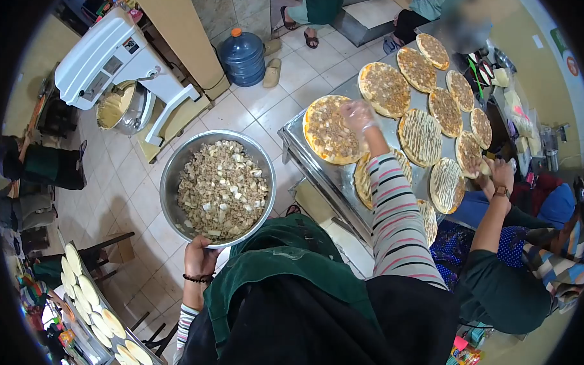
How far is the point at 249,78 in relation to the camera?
1.22 m

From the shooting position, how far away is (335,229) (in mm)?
1266

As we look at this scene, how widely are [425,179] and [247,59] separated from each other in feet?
3.69

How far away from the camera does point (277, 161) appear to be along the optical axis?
1253mm

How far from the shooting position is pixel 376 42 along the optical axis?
1277 mm

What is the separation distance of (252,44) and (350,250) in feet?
4.83

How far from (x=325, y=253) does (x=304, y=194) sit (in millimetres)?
838

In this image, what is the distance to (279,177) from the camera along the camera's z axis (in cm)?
127.7

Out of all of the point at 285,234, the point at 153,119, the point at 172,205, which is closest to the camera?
the point at 172,205

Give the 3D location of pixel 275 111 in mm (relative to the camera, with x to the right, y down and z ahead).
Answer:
(-111, -478, 1266)

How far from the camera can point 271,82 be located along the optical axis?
4.043 ft

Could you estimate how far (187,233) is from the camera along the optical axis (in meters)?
0.36

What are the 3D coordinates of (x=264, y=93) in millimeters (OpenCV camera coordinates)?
(-192, -620, 1266)

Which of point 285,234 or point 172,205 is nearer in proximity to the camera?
point 172,205

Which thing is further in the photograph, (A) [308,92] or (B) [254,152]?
(A) [308,92]

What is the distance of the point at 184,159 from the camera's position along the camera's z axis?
1.454 feet

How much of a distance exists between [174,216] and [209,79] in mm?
902

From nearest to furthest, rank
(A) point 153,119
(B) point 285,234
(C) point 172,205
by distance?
(C) point 172,205 → (B) point 285,234 → (A) point 153,119

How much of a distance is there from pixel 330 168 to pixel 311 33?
48.87 inches

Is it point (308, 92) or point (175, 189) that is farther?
point (308, 92)

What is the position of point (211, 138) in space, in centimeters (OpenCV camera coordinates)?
(-19.8, -10.8, 45.0)

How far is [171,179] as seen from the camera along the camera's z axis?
1.323 feet

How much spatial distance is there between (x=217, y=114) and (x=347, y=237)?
1.23 m
